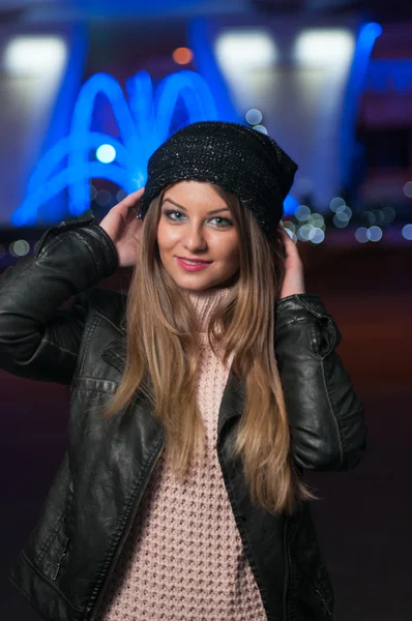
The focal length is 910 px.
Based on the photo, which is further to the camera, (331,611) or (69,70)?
(69,70)

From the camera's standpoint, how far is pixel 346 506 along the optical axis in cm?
459

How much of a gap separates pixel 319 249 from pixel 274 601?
11.7m

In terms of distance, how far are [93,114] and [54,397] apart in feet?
29.5

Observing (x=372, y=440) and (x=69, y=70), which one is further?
(x=69, y=70)

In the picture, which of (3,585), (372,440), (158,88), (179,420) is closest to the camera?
(179,420)

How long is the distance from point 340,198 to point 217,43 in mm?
3517

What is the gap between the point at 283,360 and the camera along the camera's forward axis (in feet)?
6.82

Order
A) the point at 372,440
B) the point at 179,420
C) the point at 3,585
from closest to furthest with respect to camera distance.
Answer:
the point at 179,420 < the point at 3,585 < the point at 372,440

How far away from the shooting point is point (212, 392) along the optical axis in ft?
6.89

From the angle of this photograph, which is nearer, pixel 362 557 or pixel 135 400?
pixel 135 400

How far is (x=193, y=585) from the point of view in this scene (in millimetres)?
2002

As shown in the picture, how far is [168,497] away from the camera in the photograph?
1996mm

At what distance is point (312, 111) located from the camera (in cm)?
1642

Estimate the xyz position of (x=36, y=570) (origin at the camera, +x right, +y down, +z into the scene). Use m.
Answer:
(-0.38, 0.58, 2.03)

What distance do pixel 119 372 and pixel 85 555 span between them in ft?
1.32

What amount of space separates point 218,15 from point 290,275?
1430cm

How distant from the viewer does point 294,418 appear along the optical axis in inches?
79.4

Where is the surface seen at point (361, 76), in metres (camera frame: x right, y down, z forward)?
(2.80, -4.21, 16.34)

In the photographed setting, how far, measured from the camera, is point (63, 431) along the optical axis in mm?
5750

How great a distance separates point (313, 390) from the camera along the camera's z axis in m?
2.01

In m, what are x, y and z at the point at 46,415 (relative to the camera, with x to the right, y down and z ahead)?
(-1.07, 0.71, 6.10)

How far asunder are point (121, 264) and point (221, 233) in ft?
0.97
